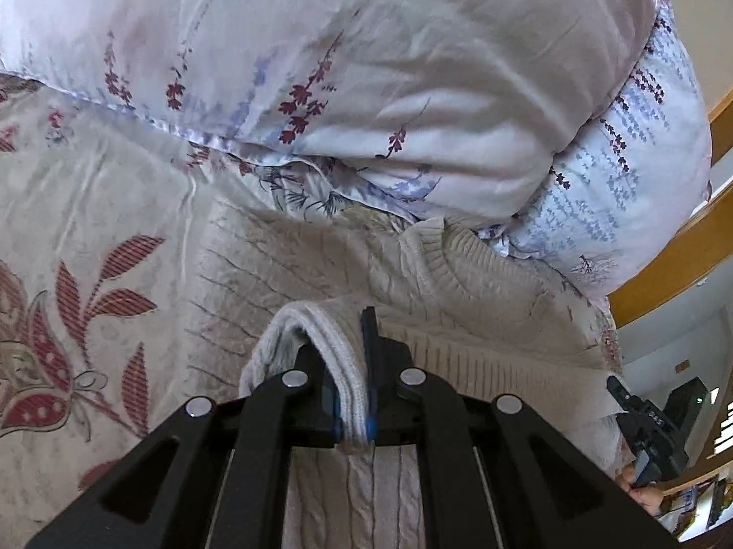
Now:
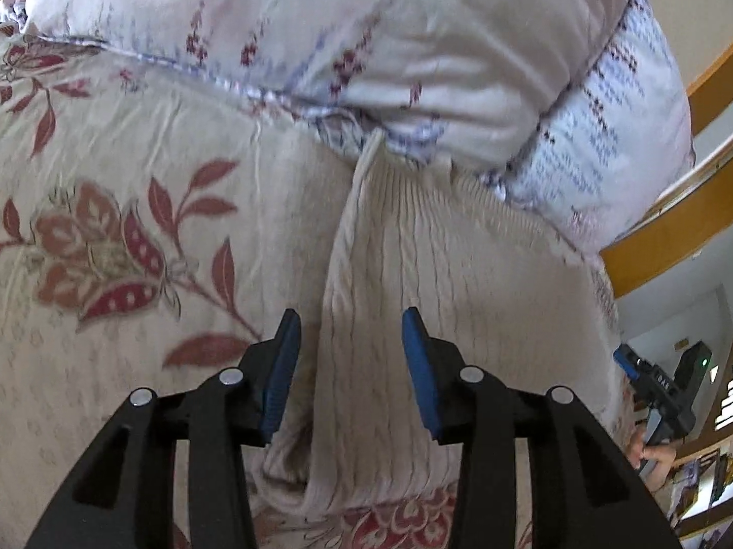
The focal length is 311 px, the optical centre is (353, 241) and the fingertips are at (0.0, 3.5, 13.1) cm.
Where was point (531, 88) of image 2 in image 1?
[547, 128]
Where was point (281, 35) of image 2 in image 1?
[208, 69]
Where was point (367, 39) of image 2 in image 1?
[325, 69]
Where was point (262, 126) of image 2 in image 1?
[197, 185]
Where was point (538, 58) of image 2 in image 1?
[559, 90]
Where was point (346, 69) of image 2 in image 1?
[298, 110]
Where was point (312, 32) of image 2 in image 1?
[248, 62]
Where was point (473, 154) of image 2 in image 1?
[473, 211]
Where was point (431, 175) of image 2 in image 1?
[419, 234]
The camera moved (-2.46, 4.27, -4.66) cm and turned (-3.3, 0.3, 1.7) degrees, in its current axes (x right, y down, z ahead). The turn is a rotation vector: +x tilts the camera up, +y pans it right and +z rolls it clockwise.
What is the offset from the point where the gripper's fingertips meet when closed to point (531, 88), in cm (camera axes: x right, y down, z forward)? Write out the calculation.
Match in image 1: (547, 128)
Lens distortion: too large to triangulate
Depth ≈ 23.3 cm
Right of the camera ≈ 16.9 cm
Down from the camera ≈ -14.4 cm
From the fingertips = (right, down, depth) − fingertips = (16.9, -14.4, 23.3) − (0.0, 3.5, 13.1) = (16.9, -17.9, 10.2) cm
Between the fingers? no
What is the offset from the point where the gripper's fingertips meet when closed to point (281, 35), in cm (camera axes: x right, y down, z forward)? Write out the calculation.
Match in image 1: (208, 69)
Lens distortion: too large to triangulate
Depth ≈ 15.7 cm
Right of the camera ≈ -4.4 cm
Down from the camera ≈ -12.6 cm
From the fingertips = (right, down, depth) − fingertips = (-4.4, -12.6, 15.7) − (0.0, 3.5, 13.1) = (-4.4, -16.1, 2.6) cm
Between the fingers? no
